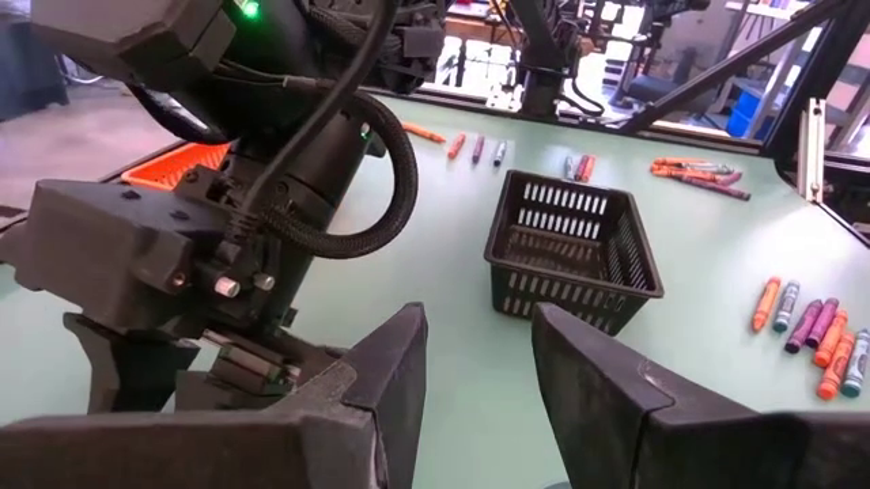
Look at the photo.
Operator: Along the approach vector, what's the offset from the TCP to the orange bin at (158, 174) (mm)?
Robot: 265 mm.
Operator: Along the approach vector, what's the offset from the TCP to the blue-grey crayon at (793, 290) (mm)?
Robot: 278 mm.
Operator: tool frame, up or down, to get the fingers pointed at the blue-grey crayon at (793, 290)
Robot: Down.
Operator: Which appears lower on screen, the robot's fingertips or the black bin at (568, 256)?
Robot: The robot's fingertips.
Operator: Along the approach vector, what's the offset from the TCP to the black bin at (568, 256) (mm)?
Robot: 297 mm.
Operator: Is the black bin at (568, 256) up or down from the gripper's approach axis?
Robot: Down.
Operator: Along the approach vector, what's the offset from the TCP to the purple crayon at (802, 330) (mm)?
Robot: 218 mm.
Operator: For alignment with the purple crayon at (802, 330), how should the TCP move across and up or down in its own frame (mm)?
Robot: 288 mm right, 132 mm down.
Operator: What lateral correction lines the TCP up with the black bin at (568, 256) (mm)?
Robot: 112 mm right.
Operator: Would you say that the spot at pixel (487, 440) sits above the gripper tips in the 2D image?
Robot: No.
